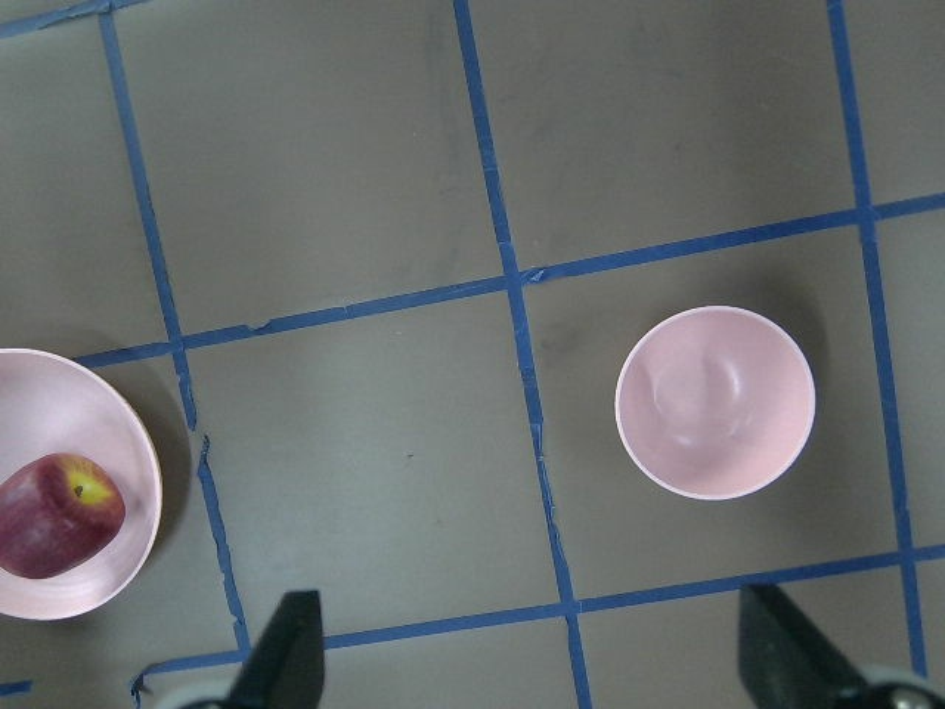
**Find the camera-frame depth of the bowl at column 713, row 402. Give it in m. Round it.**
It's roughly 0.45 m from the lens.

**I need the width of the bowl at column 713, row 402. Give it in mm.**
Probably around 116 mm.

